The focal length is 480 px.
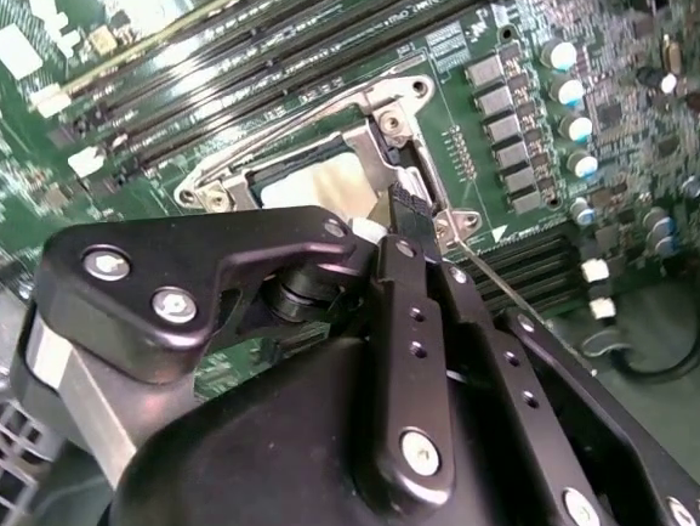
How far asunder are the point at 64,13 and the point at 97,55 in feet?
0.046

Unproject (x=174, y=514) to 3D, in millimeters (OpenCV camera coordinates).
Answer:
(-19, 27, 52)

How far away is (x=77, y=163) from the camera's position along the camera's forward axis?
0.506 ft

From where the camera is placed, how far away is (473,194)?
0.180 m

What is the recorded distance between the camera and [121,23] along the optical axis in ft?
0.486

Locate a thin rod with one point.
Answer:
(502, 284)

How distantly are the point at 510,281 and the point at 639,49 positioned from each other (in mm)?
95

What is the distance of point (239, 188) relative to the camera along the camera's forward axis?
17.2 cm

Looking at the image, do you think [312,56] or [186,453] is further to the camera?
[312,56]

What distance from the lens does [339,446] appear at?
68 mm

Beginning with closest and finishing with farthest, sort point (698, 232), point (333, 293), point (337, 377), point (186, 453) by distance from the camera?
point (186, 453)
point (337, 377)
point (333, 293)
point (698, 232)

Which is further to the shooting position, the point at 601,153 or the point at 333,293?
the point at 601,153

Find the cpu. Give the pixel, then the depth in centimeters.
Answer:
[322, 185], 16.9 centimeters

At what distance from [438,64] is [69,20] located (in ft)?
0.386

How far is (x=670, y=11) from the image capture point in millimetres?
145

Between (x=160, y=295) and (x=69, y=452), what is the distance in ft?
0.860

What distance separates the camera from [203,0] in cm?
14.4

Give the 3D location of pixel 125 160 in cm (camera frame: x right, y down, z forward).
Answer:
(-7.8, -3.5, 16.5)

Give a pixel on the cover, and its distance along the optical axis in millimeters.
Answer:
(368,151), 160 millimeters

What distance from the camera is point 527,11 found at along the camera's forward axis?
0.146 metres
